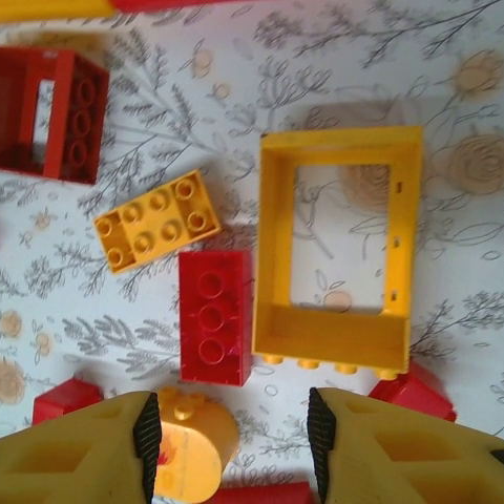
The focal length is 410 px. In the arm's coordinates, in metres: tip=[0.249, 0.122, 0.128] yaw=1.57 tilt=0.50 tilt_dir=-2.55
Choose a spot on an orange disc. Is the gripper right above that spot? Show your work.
Orange disc: at (193, 453)
Where the gripper would land: (298, 319)
Gap right in the picture ~ -0.046 m
Gap up in the picture ~ -0.061 m
Picture right, in the arm's axes = (cos(yaw), sin(yaw)) = (cos(1.57), sin(1.57)) = (0.001, 1.000)
Picture up, in the arm's axes = (-sin(yaw), cos(yaw)) = (-1.000, 0.001)
Move = gap right * picture right + gap up * picture up = -0.046 * (0.001, 1.000) + (-0.061) * (-1.000, 0.001) = (0.061, -0.046) m
Target = tip + move = (0.249, 0.122) + (0.061, -0.046) = (0.310, 0.076) m
Length of the move = sqrt(0.061**2 + (-0.046)**2) = 0.076 m
Lined up (within 0.02 m)? 0.076 >= 0.02, so no
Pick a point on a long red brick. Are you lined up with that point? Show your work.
Long red brick: at (214, 314)
Where the gripper would land: (298, 319)
Gap right in the picture ~ -0.038 m
Gap up in the picture ~ 0.004 m
Picture right, in the arm's axes = (cos(yaw), sin(yaw)) = (cos(1.57), sin(1.57)) = (0.001, 1.000)
Picture up, in the arm's axes = (-sin(yaw), cos(yaw)) = (-1.000, 0.001)
Move = gap right * picture right + gap up * picture up = -0.038 * (0.001, 1.000) + 0.004 * (-1.000, 0.001) = (-0.004, -0.038) m
Target = tip + move = (0.249, 0.122) + (-0.004, -0.038) = (0.245, 0.084) m
Length of the move = sqrt((-0.004)**2 + (-0.038)**2) = 0.038 m
Lined up (within 0.02 m)? 0.038 >= 0.02, so no
